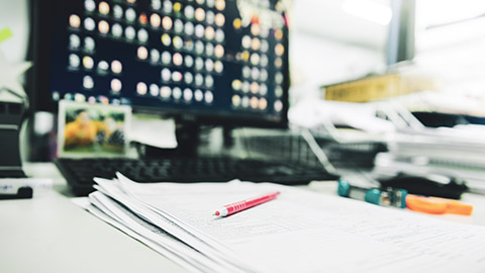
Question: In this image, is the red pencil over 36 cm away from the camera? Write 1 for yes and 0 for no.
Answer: 1

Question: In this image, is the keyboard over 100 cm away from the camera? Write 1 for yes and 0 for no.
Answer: 0

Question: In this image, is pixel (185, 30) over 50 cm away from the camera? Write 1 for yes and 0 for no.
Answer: 1

